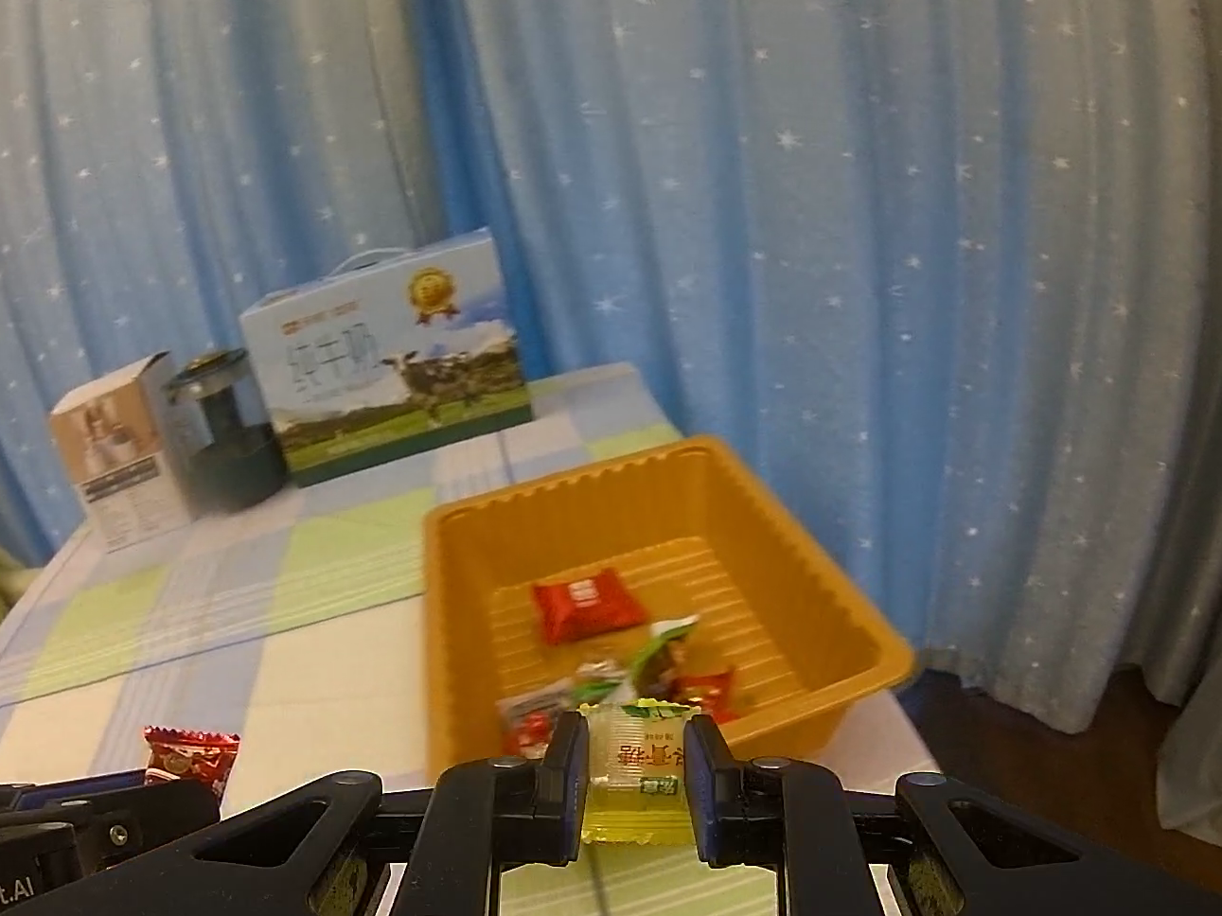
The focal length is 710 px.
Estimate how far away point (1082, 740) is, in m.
1.116
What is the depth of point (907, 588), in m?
1.134
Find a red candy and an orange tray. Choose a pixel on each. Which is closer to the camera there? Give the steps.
Red candy: at (592, 606), depth ≈ 42.7 cm
Orange tray: at (686, 524), depth ≈ 50.7 cm
Depths: 42.7 < 50.7
Closer: red candy
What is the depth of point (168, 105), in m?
0.688
